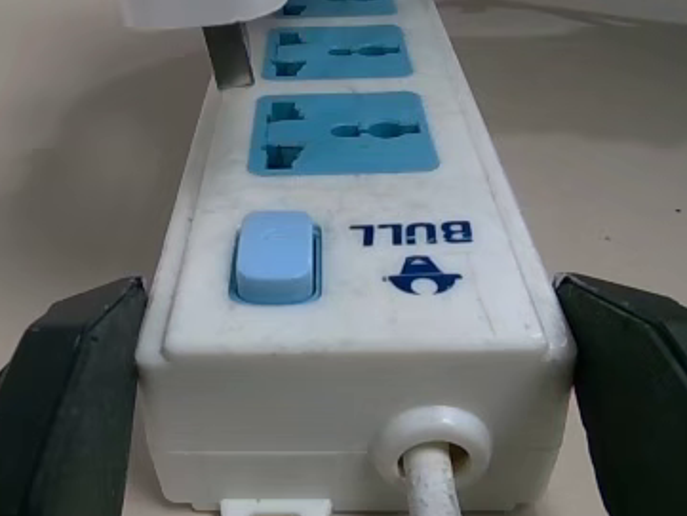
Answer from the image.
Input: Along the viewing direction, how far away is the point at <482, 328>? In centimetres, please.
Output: 9.6cm or so.
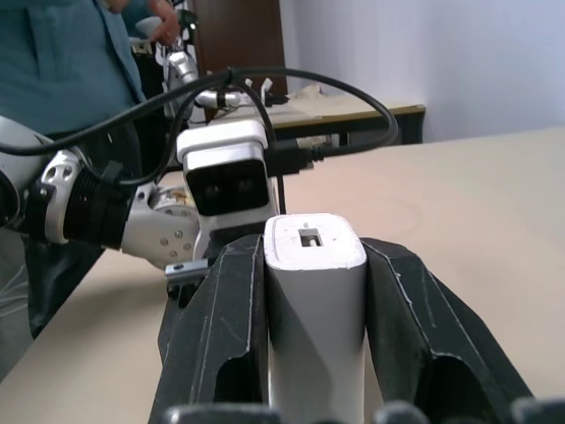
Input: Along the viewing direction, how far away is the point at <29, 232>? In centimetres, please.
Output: 28.6cm or so.
